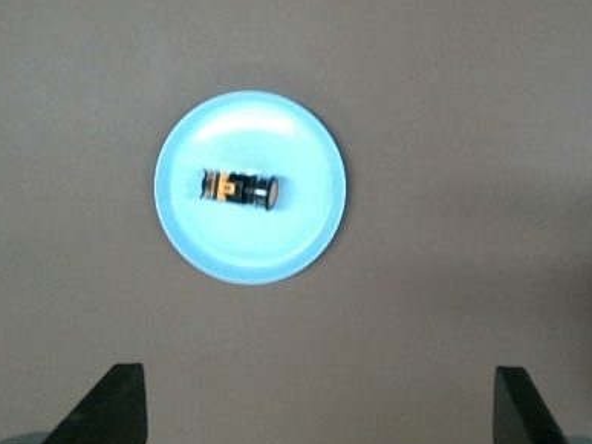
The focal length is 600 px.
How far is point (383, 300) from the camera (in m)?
0.60
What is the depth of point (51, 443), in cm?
11.6
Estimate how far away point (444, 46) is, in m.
0.58
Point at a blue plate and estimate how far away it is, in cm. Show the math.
Pixel: (262, 133)
Opposite edges: (250, 92), (250, 284)
Apparent span = 284 - 92 = 192 px
True span ≈ 18.7 cm
Distance from the camera = focal length · true span / apparent span = 600 · 18.7 / 192 = 58.4 cm
